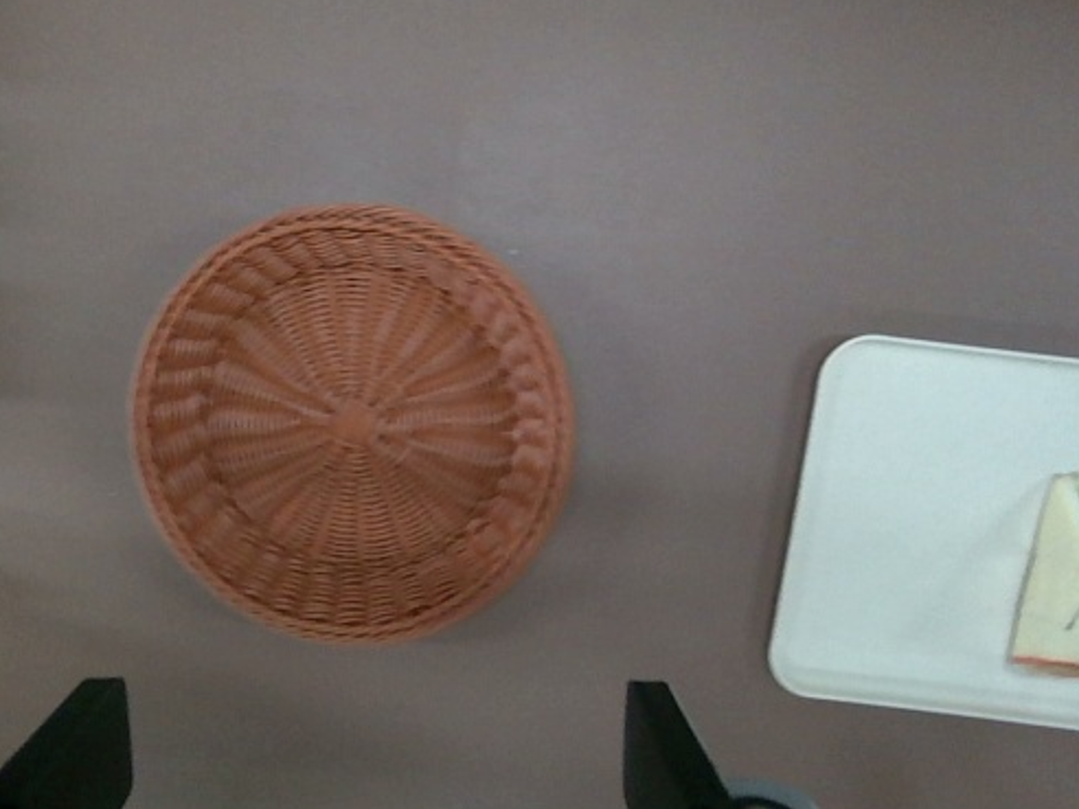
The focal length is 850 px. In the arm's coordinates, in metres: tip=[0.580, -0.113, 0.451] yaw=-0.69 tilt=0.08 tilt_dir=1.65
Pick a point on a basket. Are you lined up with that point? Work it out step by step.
Basket: pixel (356, 404)
Where the gripper would land: (459, 427)
Gap right in the picture ≈ -0.073 m
Gap up in the picture ≈ 0.016 m
Picture right, in the arm's axes = (cos(yaw), sin(yaw)) = (cos(-0.69), sin(-0.69)) = (0.771, -0.637)
Picture up, in the arm's axes = (-sin(yaw), cos(yaw)) = (0.637, 0.771)
Move = gap right × picture right + gap up × picture up = -0.073 × (0.771, -0.637) + 0.016 × (0.637, 0.771) = (-0.046, 0.059) m
Goal = tip + move = (0.580, -0.113) + (-0.046, 0.059) = (0.534, -0.054) m
Distance to move = √((-0.046)² + 0.059²) = 0.075 m
Lined up (within 0.02 m)? 0.075 ≥ 0.02, so no
